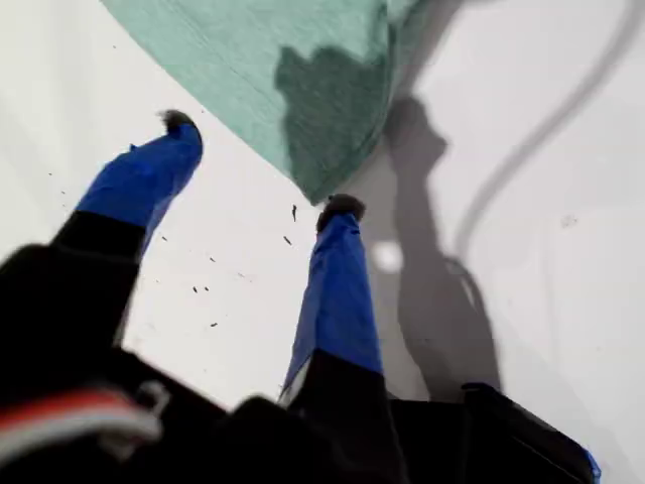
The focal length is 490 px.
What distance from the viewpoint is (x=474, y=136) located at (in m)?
0.219

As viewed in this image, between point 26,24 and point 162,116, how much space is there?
96 mm

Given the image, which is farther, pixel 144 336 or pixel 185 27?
pixel 144 336

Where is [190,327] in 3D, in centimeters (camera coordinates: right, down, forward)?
(-8.4, 5.6, 32.4)

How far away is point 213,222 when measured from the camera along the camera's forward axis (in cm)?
28.8

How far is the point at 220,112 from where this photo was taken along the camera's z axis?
0.256m

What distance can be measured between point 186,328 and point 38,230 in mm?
122

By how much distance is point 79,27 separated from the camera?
0.269 meters

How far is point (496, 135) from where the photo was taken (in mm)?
215

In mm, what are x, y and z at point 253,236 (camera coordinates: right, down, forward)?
(-37, -3, 282)

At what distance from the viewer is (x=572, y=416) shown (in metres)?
0.246

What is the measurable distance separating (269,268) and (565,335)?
15.7cm

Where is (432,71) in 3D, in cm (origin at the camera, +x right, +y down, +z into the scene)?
(4.9, -7.4, 21.4)

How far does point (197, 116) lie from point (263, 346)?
14.3cm

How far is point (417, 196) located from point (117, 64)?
0.176 metres

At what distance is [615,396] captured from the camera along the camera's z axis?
237 millimetres

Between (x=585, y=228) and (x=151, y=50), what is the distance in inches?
8.89

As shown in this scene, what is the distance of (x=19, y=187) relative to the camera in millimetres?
328

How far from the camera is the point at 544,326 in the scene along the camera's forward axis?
0.237m
